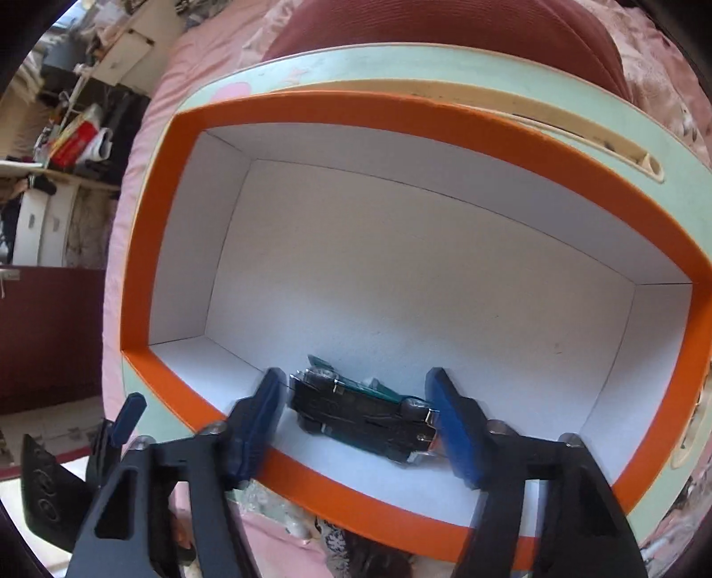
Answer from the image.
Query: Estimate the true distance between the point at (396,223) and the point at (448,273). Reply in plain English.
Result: Somewhere around 0.036 m.
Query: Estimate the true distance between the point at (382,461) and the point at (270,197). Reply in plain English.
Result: Somewhere around 0.162 m.
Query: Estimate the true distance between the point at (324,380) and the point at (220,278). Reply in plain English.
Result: Somewhere around 0.109 m.
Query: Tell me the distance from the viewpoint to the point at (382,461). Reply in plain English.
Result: About 0.116 m from the camera.
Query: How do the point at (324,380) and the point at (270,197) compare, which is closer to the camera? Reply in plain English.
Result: That would be the point at (324,380).
